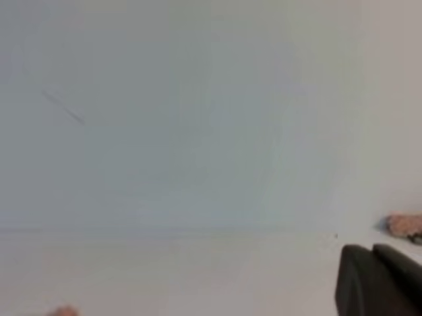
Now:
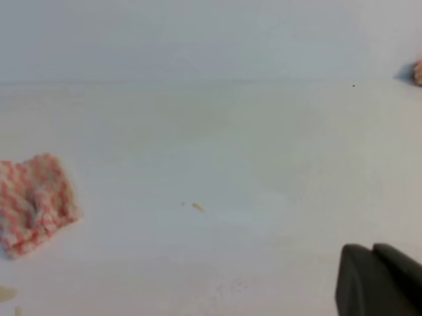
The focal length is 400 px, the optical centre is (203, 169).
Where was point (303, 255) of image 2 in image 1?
out of view
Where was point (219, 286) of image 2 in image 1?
out of view
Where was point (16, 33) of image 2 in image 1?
[52, 186]
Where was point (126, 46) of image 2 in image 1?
[144, 195]
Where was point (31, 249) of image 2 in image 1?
out of view
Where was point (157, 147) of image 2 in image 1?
[168, 292]
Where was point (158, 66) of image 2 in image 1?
[170, 210]
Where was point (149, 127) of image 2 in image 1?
[161, 270]
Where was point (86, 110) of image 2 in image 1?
[106, 253]
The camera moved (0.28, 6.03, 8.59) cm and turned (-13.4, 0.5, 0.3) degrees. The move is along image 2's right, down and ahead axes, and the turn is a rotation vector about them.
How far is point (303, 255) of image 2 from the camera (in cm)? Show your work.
Same point in image 1: out of view, so can't triangulate
Depth ≈ 34.3 cm
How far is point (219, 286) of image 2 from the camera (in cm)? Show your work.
Same point in image 1: out of view, so can't triangulate
Depth ≈ 31.5 cm
